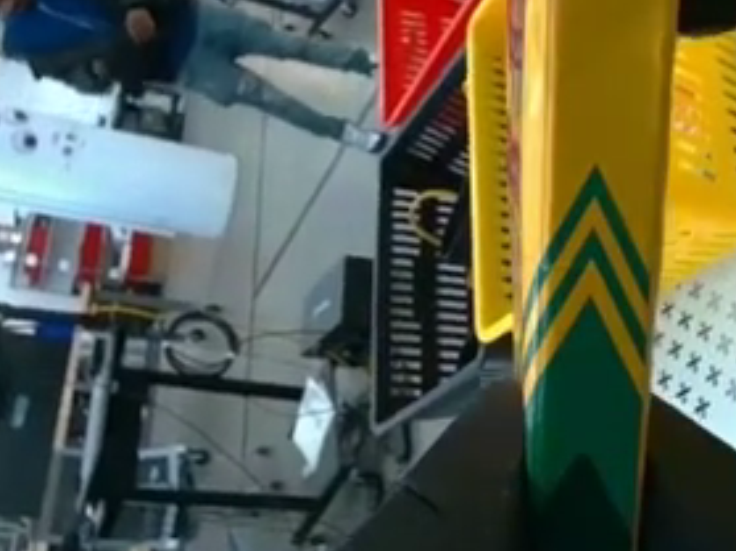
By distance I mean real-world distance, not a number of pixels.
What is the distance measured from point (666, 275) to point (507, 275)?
0.206 feet

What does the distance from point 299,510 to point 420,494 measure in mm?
3383

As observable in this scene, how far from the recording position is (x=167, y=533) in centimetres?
340.3

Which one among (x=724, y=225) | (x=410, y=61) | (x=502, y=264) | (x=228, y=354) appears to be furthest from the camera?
(x=228, y=354)

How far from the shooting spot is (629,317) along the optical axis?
7.3cm

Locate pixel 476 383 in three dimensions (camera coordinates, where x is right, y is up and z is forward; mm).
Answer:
(44, -44, 344)

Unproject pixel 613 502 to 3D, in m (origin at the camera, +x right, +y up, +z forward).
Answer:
(0.023, -0.021, 0.076)

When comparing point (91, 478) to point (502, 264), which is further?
point (91, 478)

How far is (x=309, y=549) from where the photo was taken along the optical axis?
3413 mm

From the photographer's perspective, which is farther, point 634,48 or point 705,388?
point 705,388

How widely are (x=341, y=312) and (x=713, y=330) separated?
2996 mm

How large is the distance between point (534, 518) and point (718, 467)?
0.018m

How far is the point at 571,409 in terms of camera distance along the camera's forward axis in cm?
7.5

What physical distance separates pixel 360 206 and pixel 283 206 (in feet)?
4.021

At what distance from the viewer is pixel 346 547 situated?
0.215ft

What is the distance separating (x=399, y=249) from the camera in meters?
0.443

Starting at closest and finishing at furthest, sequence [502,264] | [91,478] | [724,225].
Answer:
[724,225] → [502,264] → [91,478]

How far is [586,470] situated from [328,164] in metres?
4.143

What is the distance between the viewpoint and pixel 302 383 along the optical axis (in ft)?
12.930

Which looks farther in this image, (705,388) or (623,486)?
(705,388)

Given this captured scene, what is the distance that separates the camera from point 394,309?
42.8 cm

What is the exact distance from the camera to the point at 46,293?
4.867 meters

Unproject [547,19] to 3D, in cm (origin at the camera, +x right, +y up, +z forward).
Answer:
(1.5, 2.1, 6.9)
